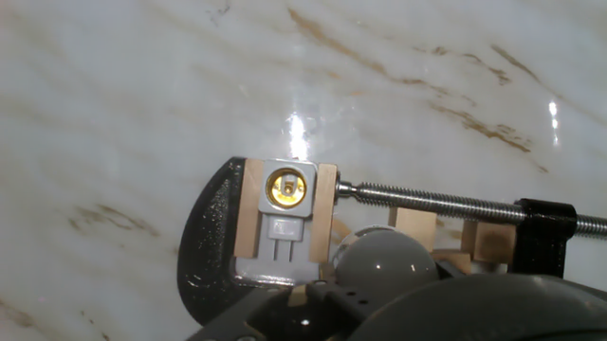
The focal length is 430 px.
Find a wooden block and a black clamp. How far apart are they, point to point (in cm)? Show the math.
Wooden block: pixel (413, 222), depth ≈ 32.0 cm
Black clamp: pixel (546, 227), depth ≈ 32.3 cm
Offset in the image plane ≈ 10.0 cm
Depth offset = 32.3 - 32.0 = 0.3 cm
Straight-line distance = sqrt(offset in the image plane^2 + depth offset^2) = sqrt(10.0^2 + 0.3^2) = 10.0 cm
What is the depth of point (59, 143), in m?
0.35
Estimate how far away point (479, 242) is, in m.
0.32
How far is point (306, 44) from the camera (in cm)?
35.8
